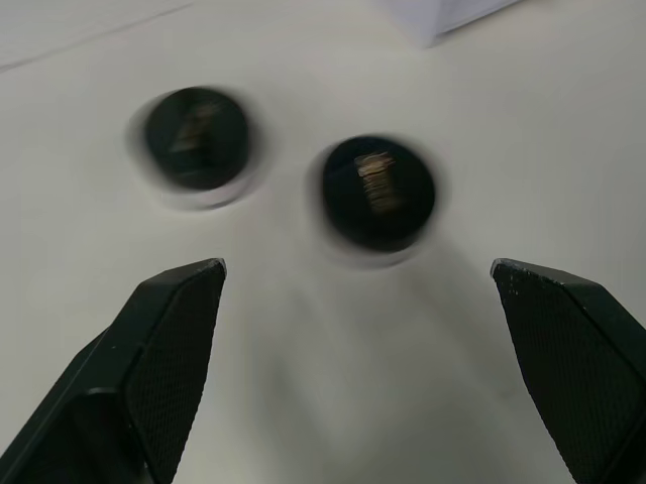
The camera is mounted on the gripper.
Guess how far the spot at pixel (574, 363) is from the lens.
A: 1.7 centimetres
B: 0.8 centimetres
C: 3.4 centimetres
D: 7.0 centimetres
D
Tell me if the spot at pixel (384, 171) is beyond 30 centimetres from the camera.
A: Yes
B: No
B
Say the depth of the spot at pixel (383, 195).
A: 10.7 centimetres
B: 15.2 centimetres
B
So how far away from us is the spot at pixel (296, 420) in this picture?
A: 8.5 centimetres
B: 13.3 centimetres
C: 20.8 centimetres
B
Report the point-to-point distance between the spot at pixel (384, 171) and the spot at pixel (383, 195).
1.1 centimetres
